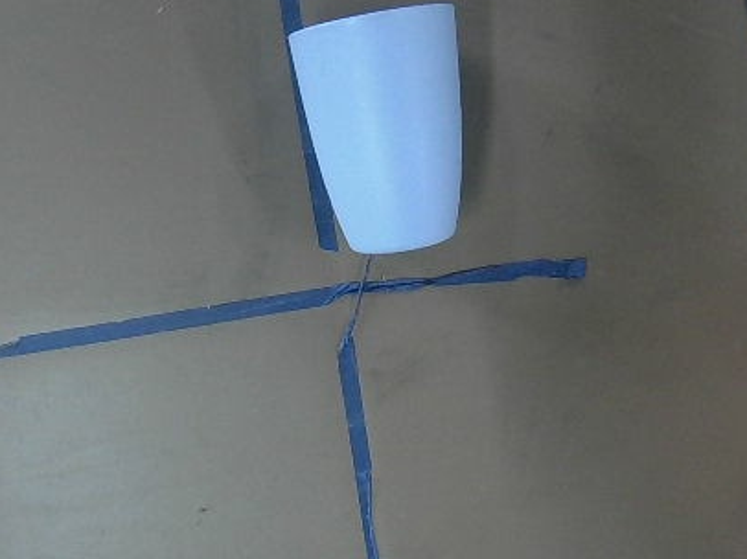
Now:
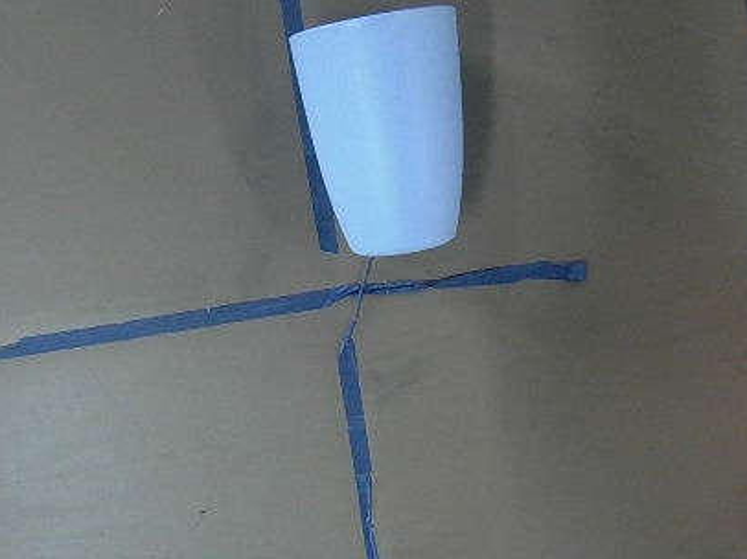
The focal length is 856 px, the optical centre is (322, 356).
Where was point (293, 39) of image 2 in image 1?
[292, 38]
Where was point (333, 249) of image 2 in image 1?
[333, 247]
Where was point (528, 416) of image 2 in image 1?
[528, 414]
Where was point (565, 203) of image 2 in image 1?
[564, 200]
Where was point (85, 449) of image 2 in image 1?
[85, 447]
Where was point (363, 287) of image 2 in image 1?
[362, 285]
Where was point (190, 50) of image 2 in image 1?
[189, 49]
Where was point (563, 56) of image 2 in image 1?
[562, 54]
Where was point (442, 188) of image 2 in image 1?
[441, 186]
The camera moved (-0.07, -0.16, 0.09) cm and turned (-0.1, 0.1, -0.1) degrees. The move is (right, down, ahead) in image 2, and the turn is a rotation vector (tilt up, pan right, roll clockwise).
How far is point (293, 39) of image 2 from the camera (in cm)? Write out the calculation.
Match in image 1: (292, 38)
Lens distortion: small
Corrected for the turn = (292, 38) rotated by (0.1, -0.1, 0.1) degrees = (291, 36)
Parallax in y = 36 - 39 = -3 px, too small to triangulate
Depth by eye ~ 39.2 cm
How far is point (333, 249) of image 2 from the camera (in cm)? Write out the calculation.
Match in image 1: (333, 247)
Lens distortion: small
Corrected for the turn = (333, 247) rotated by (0.1, -0.1, 0.1) degrees = (332, 246)
Parallax in y = 246 - 249 = -3 px, too small to triangulate
Depth by eye ~ 45.8 cm
